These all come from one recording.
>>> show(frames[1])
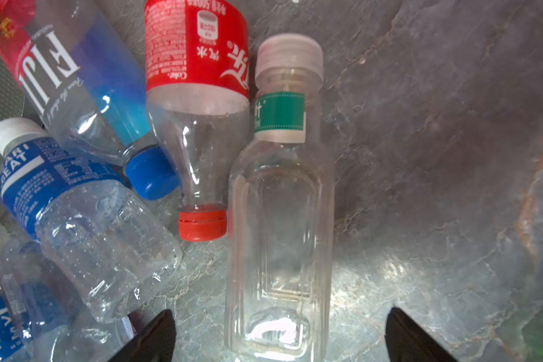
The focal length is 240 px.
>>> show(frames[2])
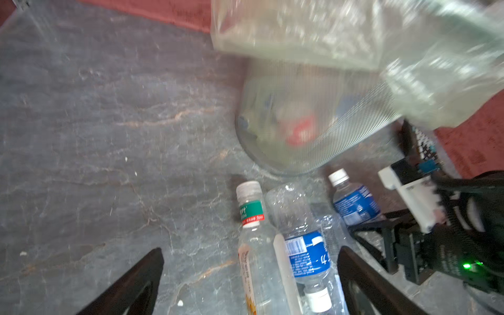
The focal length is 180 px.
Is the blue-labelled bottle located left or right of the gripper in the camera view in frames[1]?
Left.
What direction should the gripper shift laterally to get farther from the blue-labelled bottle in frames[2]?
Left.
